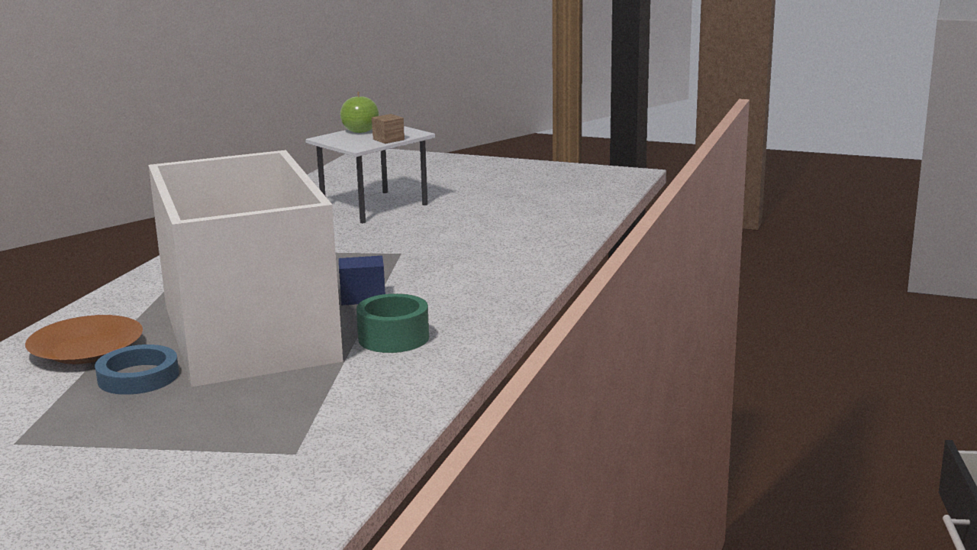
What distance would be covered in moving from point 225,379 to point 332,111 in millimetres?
4056

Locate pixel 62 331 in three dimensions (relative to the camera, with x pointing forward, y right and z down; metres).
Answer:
(1.707, -0.601, 0.079)

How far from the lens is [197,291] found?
59.78 inches

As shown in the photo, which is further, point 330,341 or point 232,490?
point 330,341

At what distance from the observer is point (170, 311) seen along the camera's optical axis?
173.6 centimetres

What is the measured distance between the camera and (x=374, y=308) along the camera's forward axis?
67.05 inches

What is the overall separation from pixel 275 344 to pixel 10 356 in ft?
1.277

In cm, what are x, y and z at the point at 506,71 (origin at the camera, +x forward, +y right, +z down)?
(609.8, 9.1, -102.7)

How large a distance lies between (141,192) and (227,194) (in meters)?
3.417

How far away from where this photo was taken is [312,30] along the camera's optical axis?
5338 mm

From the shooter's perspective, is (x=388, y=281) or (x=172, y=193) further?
(x=388, y=281)

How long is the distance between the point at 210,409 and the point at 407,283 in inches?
18.74

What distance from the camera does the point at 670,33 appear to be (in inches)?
266.91

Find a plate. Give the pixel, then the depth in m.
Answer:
(83, 338), 1.704 m

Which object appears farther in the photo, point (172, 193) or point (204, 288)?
point (172, 193)

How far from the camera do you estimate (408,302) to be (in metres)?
1.707

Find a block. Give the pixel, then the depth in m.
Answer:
[361, 279], 1.799 m

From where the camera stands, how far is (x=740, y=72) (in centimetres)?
457.5

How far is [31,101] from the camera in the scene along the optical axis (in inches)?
182.89
